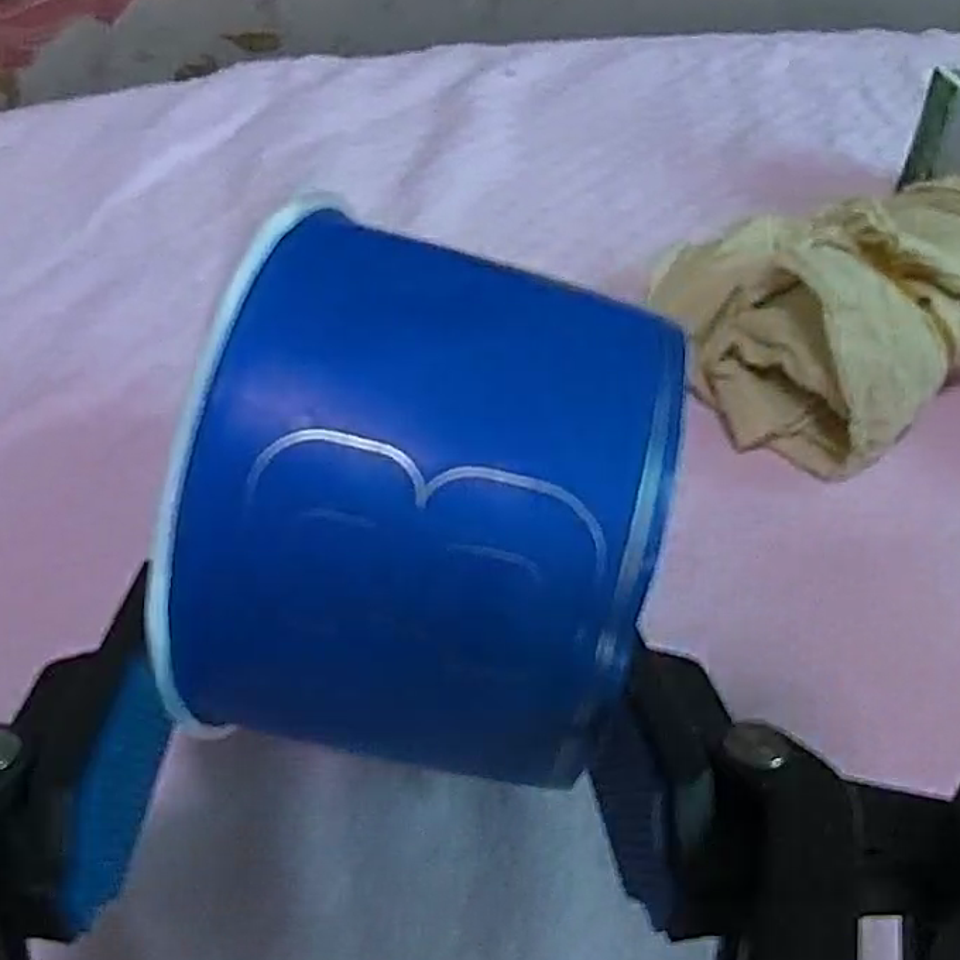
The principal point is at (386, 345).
Compute the position of the blue cup relative to the camera in centimeters. Axis convention: x right, y down, z forward.
(0.5, 1.6, 9.0)
